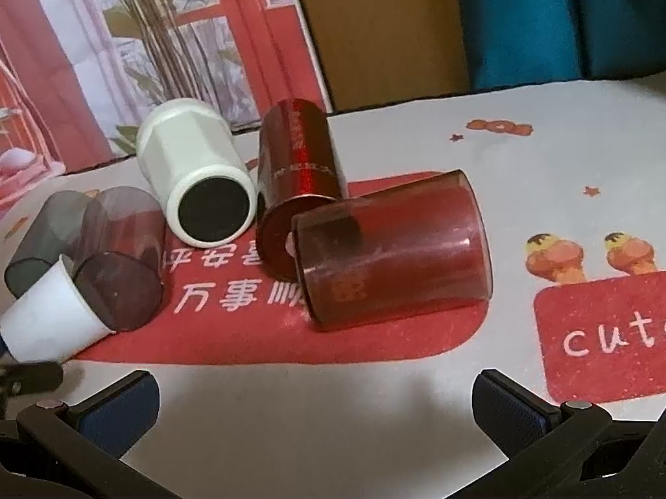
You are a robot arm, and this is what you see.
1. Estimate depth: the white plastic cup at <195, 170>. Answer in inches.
Looks like 12.5 inches.
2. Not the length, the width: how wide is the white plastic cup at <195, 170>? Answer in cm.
Around 6.7 centimeters across.
